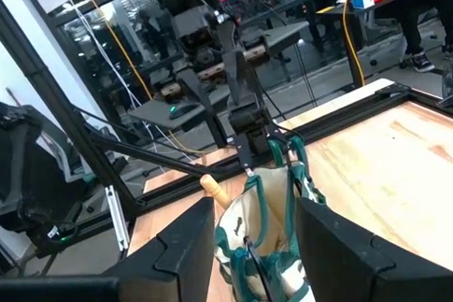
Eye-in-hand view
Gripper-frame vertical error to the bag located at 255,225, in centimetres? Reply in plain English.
The up/down offset of the bag located at 255,225 from the tool axis, in the gripper's frame, is 15.5 cm down.
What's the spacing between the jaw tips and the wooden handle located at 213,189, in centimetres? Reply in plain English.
I'd put it at 29.9 cm.
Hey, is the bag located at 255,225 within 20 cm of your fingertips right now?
No.
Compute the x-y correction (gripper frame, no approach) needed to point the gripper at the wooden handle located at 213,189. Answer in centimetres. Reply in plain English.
Go 3.6 cm to the left and 12.7 cm down.
